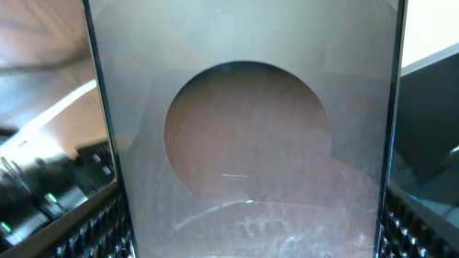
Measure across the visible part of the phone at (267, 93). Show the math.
Physical size ≈ 8.5 cm
Edges: (100, 93), (396, 93)
Size in the image = 396 - 100 = 296 px
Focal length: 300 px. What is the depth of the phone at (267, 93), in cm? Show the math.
Depth = focal length * physical size / size in the image = 300 * 8.5 / 296 = 8.6 cm
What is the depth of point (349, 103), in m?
0.085
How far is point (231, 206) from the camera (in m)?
0.096
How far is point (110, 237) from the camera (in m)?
0.078
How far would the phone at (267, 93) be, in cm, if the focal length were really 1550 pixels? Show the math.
Depth = focal length * physical size / size in the image = 1550 * 8.5 / 296 = 44.5 cm
